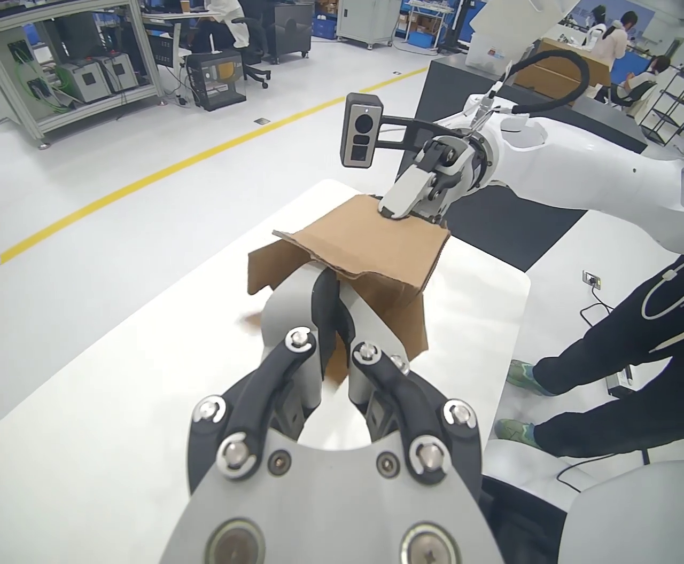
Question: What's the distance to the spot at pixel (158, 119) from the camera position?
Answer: It's roughly 2.250 metres from the lens.

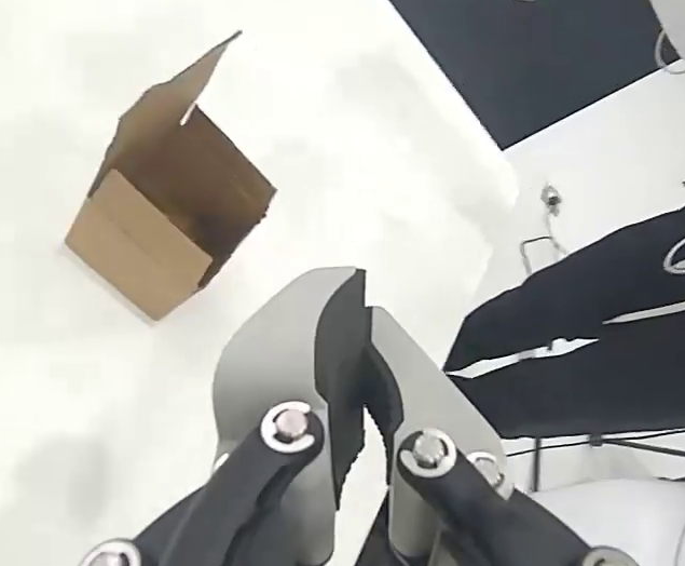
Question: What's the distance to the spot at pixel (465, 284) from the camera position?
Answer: It's roughly 0.593 metres from the lens.

